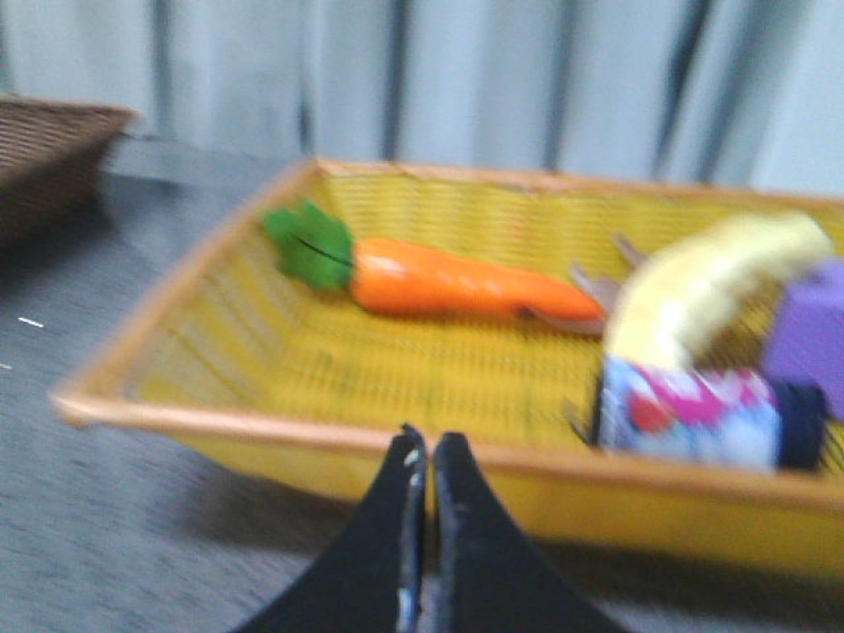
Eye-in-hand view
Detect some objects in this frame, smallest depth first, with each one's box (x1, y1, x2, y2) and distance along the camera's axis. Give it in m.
- yellow basket: [53, 161, 844, 576], 0.285 m
- purple block: [762, 258, 844, 421], 0.296 m
- yellow toy banana: [605, 212, 833, 369], 0.313 m
- orange toy carrot: [264, 202, 604, 322], 0.358 m
- brown wicker basket: [0, 96, 136, 247], 0.419 m
- gray curtain: [0, 0, 844, 194], 0.573 m

